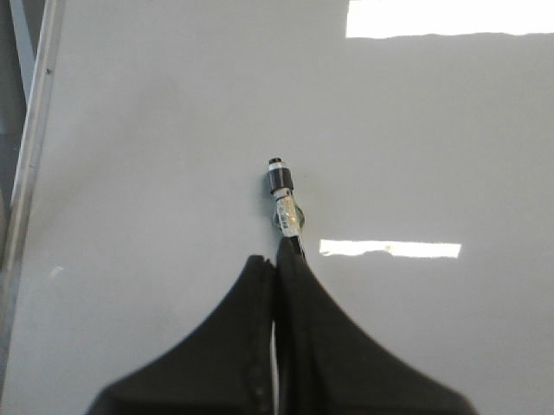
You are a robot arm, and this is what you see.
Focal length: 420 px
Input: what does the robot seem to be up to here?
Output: handling a marker at a whiteboard
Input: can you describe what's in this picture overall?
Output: a smooth, pale, whiteboard-like surface fills most of the view, with bright light reflections on it and a silvery strip along the left side. a slim black and white pen-like object is up near the middle, and dark, blurry gripper parts poke in from the bottom.
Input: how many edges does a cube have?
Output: twelve edges
Input: Estimate the camera's range to the marker at (284, 201).
Output: Roughly 0.404 m.
Input: what depth is the whiteboard at (155, 129) at
Output: Estimated at 0.448 m.
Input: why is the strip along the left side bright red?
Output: it isn't red, it's silvery grey
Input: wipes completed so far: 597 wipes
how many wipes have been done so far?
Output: 597 wipes have been completed so far.
